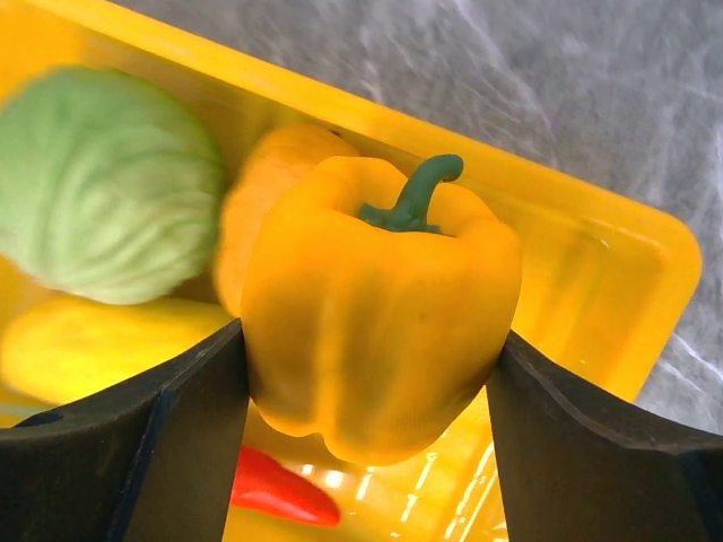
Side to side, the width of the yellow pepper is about 6.5cm.
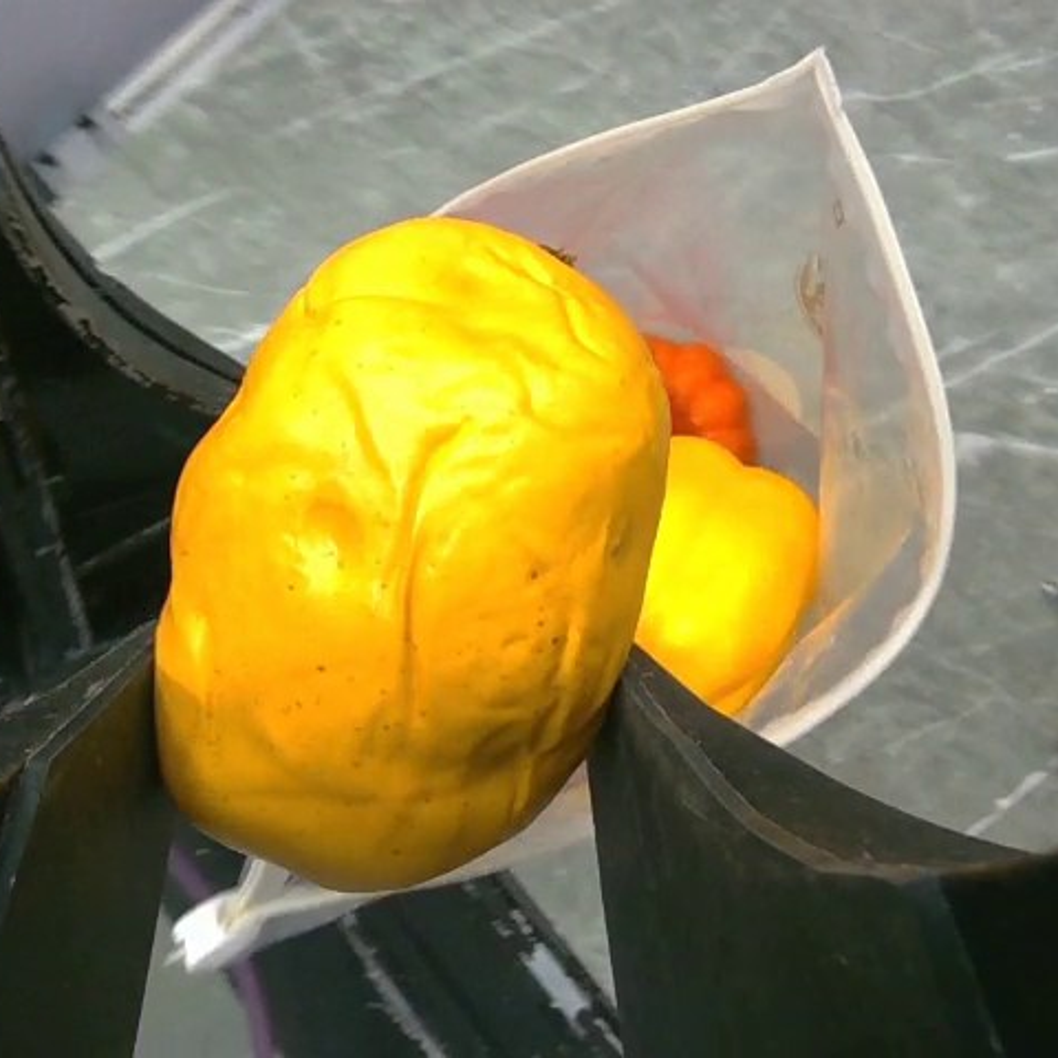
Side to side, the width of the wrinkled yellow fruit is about 5.7cm.
